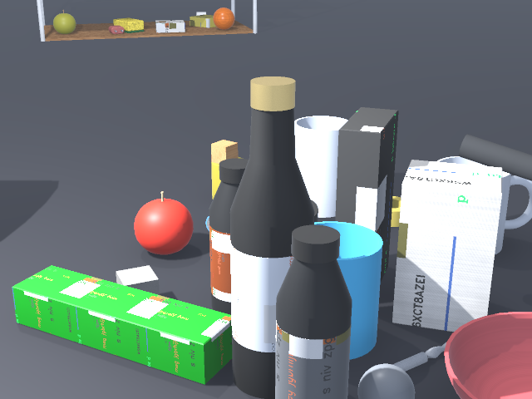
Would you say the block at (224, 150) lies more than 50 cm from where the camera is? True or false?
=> true
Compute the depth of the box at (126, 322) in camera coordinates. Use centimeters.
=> 58.5 cm
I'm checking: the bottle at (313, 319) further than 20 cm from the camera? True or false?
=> true
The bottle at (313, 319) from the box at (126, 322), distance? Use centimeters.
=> 19.2 cm
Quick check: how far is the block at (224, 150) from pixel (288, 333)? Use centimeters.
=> 46.2 cm
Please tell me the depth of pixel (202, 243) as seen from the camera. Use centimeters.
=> 81.0 cm
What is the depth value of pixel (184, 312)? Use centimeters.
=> 59.7 cm
